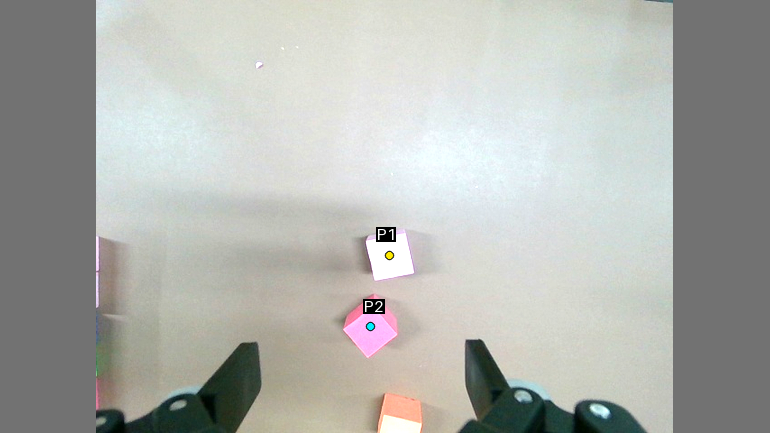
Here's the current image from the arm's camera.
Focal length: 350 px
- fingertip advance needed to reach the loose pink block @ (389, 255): 34.8 cm
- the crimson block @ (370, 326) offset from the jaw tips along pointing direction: 34.5 cm
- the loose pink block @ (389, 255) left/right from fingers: Right 1.8 cm
